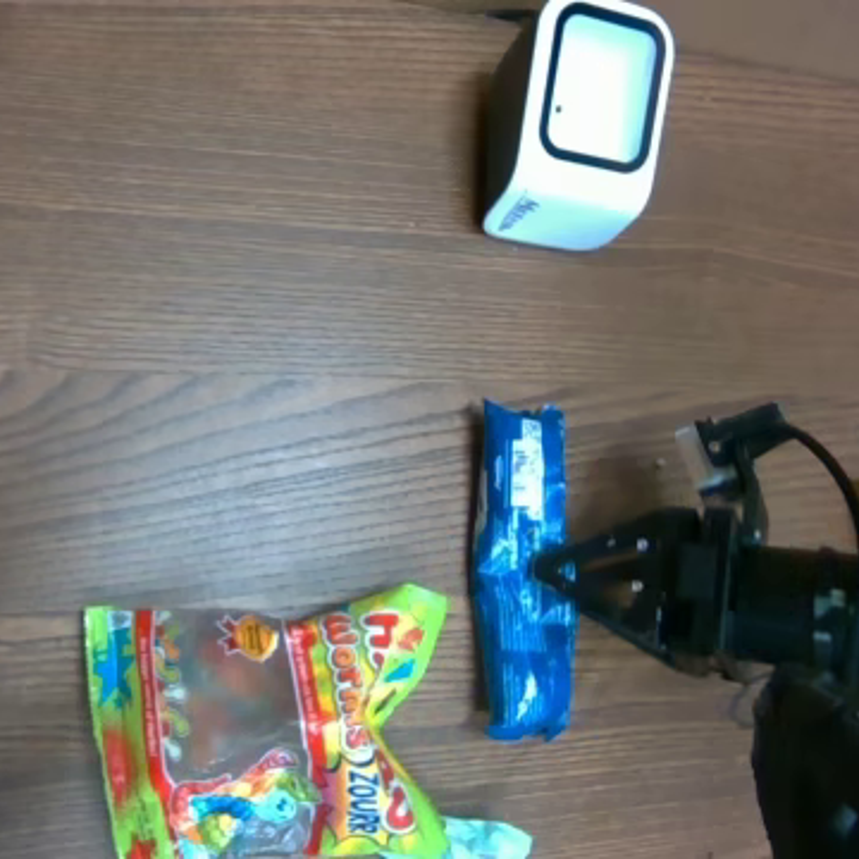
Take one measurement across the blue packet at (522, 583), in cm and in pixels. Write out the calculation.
Actual span ≈ 17.2 cm
Edge pixels: (510, 412), (533, 733)
Apparent span = sqrt((533 - 510)^2 + (733 - 412)^2) = 322 px
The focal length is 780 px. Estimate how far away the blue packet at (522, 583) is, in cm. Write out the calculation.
Distance = focal length * actual span / apparent span = 780 * 17.2 / 322 = 41.7 cm
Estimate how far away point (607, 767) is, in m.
0.448
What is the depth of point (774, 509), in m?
0.517
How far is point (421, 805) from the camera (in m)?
0.375
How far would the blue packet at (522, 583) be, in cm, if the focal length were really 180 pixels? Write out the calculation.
Distance = focal length * actual span / apparent span = 180 * 17.2 / 322 = 9.6 cm
